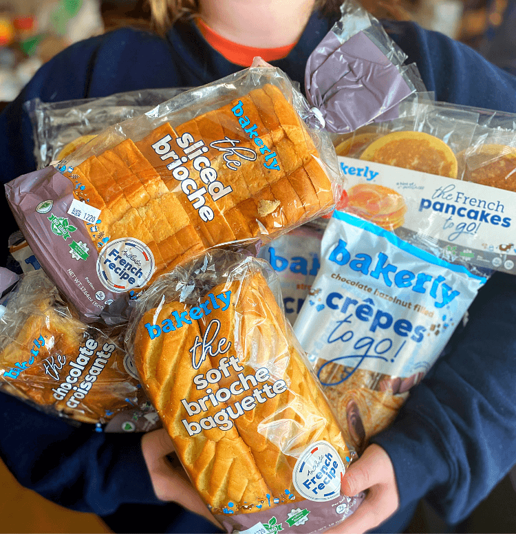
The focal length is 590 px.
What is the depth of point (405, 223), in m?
0.602
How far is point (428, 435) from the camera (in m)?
0.594
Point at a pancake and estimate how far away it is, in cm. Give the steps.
Pixel: (413, 153)
Endpoints: (368, 146), (456, 160)
Size in pixels = √((456 - 368)² + (160 - 146)²) = 89 px
Physical size ≈ 9.0 cm
Depth = focal length · physical size / size in pixels = 590 · 9.0 / 89 = 59.7 cm
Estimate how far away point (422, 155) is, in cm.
59.1
